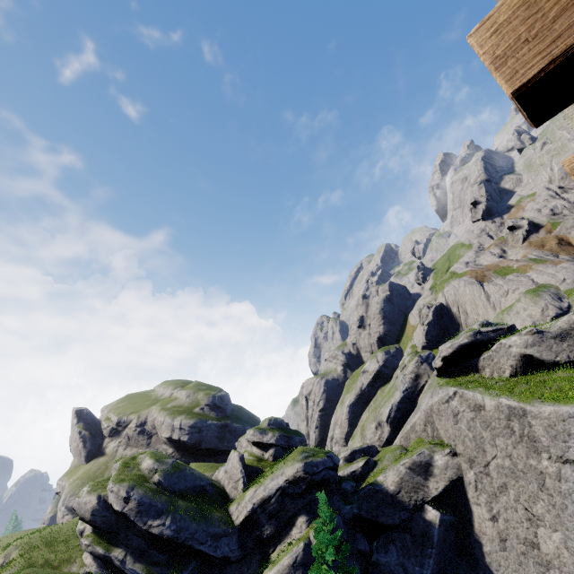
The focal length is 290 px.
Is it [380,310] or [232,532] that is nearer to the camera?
[232,532]

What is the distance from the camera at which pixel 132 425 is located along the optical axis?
58781mm

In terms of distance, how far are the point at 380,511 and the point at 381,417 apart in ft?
49.1

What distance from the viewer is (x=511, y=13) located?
126cm

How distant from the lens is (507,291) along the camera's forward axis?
49.5 m

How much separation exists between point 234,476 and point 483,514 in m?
25.6

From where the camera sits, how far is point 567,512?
20.3 metres

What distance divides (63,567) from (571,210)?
10459cm

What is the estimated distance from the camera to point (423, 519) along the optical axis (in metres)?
28.7

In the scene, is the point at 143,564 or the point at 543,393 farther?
the point at 143,564

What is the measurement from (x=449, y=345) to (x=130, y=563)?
130ft

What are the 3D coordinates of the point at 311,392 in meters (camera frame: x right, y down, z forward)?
(6.23, 26.62, 72.50)

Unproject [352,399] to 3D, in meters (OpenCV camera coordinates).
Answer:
(14.41, 24.61, 62.75)

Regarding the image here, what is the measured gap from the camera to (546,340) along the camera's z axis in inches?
1121

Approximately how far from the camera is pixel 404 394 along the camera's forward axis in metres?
44.6

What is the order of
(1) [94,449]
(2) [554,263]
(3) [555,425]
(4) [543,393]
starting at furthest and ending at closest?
(1) [94,449], (2) [554,263], (4) [543,393], (3) [555,425]

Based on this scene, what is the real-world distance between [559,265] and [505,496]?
4028 cm

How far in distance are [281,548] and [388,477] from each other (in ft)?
42.3

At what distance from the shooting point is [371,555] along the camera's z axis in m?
32.8

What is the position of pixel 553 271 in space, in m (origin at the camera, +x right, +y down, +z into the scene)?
(43.43, -2.55, 46.72)

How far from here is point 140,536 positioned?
94.4 feet

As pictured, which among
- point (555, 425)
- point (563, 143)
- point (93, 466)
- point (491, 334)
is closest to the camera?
point (555, 425)

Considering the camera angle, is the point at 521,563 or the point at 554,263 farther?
the point at 554,263
